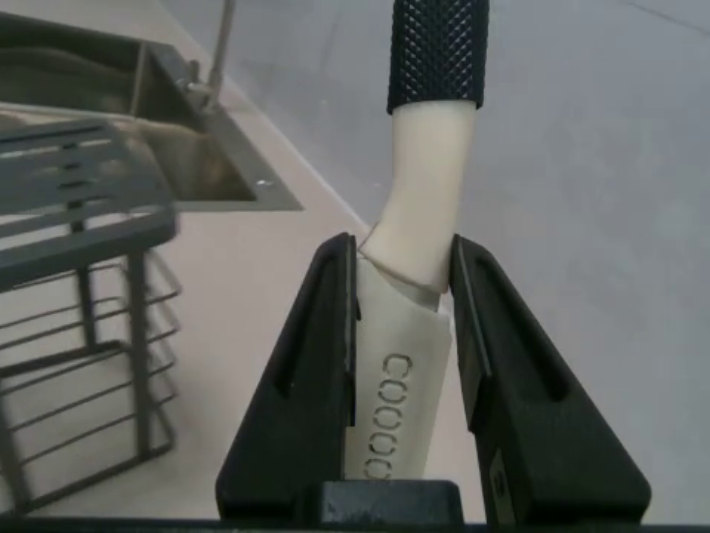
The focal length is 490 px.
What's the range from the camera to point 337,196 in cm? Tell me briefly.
Close to 78.9 cm.
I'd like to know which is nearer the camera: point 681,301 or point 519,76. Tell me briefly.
Point 681,301 sits closer.
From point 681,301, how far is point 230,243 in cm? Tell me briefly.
Best guess: 52.8 cm.
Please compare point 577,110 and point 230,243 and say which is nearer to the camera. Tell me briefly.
It's point 577,110.
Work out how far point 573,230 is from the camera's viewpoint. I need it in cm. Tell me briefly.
The camera is 48.8 cm from point 573,230.
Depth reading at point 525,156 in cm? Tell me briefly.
Looks like 52.1 cm.
